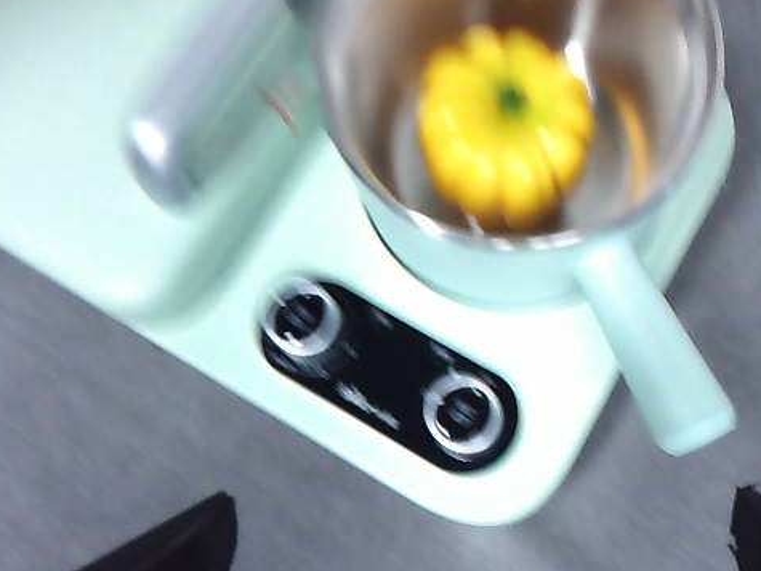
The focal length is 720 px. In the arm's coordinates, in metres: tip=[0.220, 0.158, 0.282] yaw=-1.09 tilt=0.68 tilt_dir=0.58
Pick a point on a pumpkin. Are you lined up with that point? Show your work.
Pumpkin: pixel (503, 124)
Going straight down, the gripper lands at: (518, 553)
Error right in the picture ≈ -0.003 m
Error up in the picture ≈ 0.172 m
Picture right, in the arm's axes = (cos(yaw), sin(yaw)) = (cos(-1.09), sin(-1.09)) = (0.462, -0.887)
Picture up, in the arm's axes = (-sin(yaw), cos(yaw)) = (0.887, 0.462)
Move = error right × picture right + error up × picture up = -0.003 × (0.462, -0.887) + 0.172 × (0.887, 0.462) = (0.151, 0.082) m
Goal = tip + move = (0.220, 0.158) + (0.151, 0.082) = (0.371, 0.240) m
Length of the move = √(0.151² + 0.082²) = 0.172 m
Lined up (within 0.02 m)? 0.172 ≥ 0.02, so no
